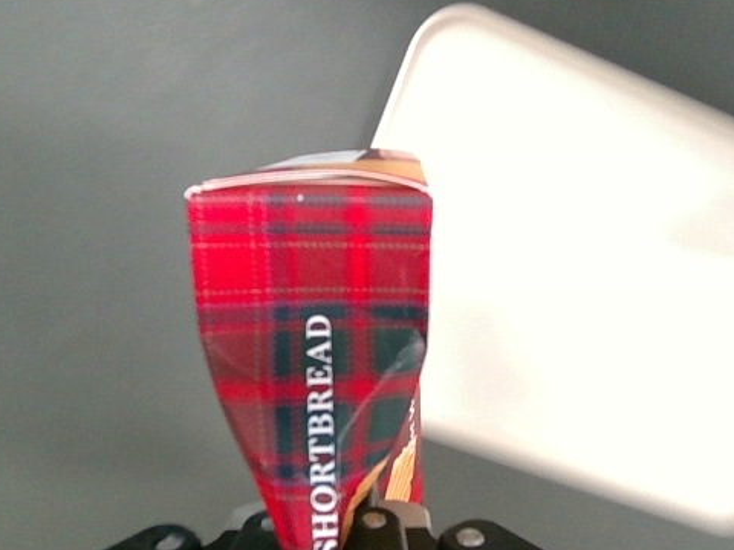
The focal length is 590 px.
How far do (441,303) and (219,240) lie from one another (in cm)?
31.3

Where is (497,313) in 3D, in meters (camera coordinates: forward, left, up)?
(0.405, -0.089, -0.027)

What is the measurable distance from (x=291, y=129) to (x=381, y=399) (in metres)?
0.30

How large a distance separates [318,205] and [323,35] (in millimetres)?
301

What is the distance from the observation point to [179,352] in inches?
15.67

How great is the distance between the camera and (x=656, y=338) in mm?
416

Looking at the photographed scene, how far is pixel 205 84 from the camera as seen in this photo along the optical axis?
0.37 meters

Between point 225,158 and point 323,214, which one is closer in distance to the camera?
point 323,214

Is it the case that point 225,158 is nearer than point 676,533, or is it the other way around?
point 225,158

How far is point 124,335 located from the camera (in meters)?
0.39

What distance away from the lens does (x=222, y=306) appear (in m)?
0.10

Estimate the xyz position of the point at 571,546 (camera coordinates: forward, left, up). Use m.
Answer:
(0.447, -0.156, -0.207)

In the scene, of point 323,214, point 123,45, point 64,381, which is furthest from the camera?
point 64,381

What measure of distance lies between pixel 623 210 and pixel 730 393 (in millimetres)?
165

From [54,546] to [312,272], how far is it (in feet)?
1.41

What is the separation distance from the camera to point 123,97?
365 millimetres

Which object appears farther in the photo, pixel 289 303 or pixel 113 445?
pixel 113 445

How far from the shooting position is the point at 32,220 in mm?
376

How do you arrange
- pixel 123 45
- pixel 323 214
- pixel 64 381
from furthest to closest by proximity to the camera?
pixel 64 381 > pixel 123 45 > pixel 323 214

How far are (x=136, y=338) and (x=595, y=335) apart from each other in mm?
313

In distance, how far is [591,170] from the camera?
1.280 ft

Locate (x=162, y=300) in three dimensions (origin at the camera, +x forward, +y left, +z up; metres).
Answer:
(0.391, 0.134, -0.017)

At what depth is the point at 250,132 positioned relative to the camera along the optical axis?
0.37 metres
